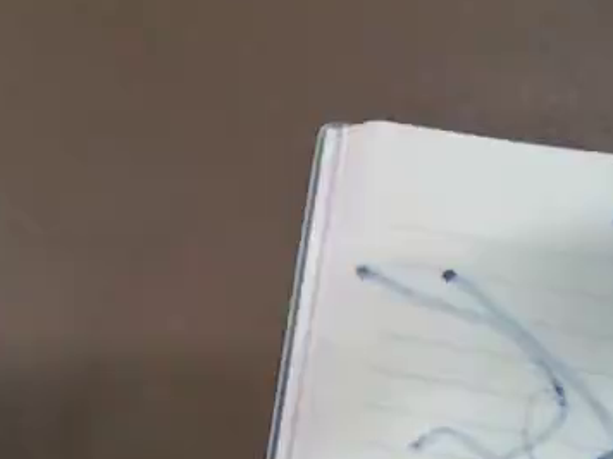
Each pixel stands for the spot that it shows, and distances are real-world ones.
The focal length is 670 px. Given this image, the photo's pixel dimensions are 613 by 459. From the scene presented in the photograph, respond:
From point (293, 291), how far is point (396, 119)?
1.77 inches

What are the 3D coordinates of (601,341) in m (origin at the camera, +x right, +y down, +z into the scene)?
(0.063, 0.024, 0.143)

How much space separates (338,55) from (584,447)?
102 millimetres

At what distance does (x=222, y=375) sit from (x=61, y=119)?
71mm

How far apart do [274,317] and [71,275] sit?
0.05 metres

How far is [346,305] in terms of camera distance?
5.82 inches

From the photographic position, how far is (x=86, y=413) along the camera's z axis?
0.495 ft

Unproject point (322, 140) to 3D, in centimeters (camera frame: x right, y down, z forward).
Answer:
(0.4, -2.0, 15.3)

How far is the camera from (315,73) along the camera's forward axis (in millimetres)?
156

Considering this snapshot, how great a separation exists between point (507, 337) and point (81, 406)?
97mm

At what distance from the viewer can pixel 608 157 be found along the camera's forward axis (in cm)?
14.7

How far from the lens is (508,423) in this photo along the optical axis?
143 mm

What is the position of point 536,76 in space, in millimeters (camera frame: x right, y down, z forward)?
(51, -34, 153)

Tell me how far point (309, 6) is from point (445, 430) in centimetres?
10.0

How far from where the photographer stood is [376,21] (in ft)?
0.51

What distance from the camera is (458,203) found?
148mm

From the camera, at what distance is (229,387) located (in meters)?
0.15

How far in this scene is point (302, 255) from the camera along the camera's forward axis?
151 millimetres
